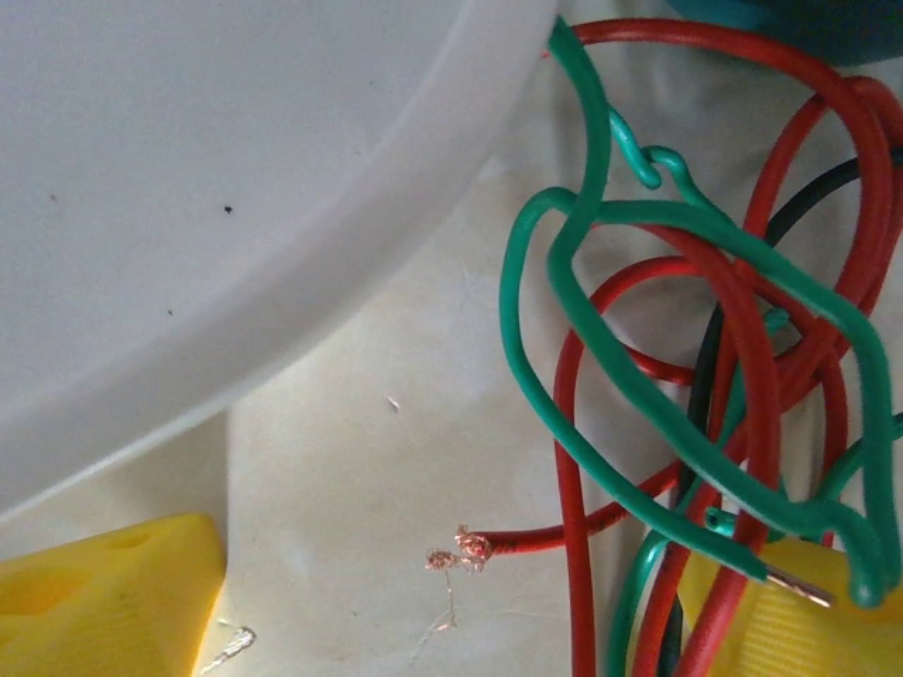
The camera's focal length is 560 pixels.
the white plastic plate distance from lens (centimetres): 9.9
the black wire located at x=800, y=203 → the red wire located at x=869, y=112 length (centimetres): 1.7
